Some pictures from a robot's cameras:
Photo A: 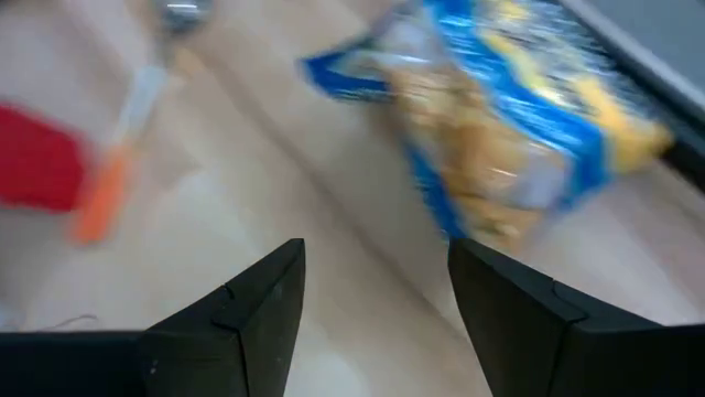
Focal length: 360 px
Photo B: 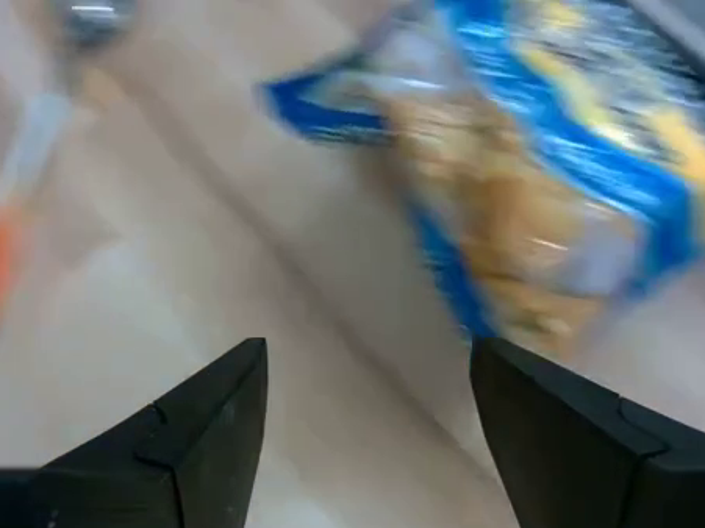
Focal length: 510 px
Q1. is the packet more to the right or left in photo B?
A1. right

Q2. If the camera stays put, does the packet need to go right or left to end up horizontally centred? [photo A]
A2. left

